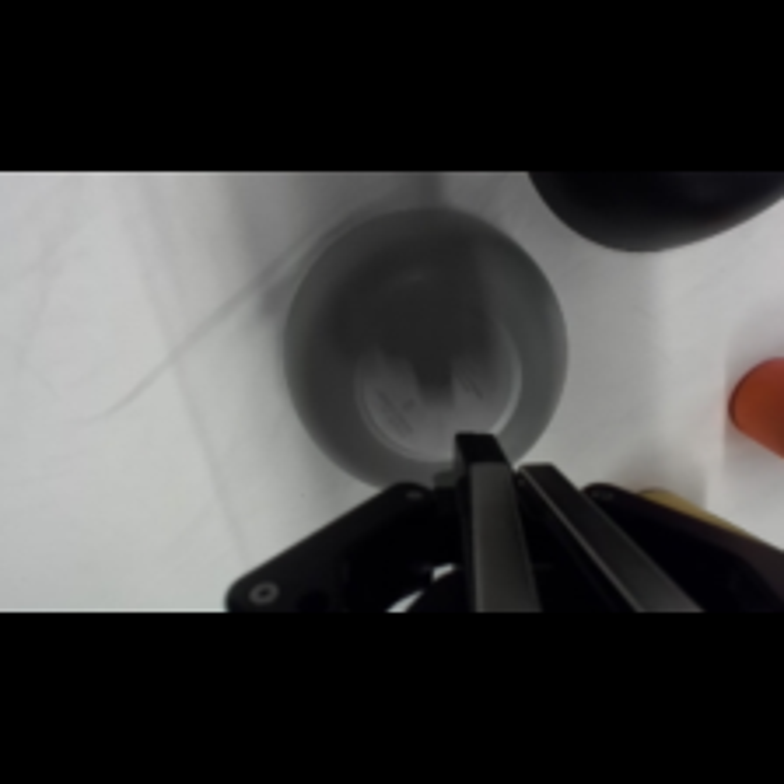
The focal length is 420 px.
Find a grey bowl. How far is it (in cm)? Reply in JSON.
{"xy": [418, 330], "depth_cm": 20.7}
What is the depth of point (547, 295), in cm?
23.4
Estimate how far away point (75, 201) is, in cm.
23.7
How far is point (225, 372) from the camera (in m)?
0.269
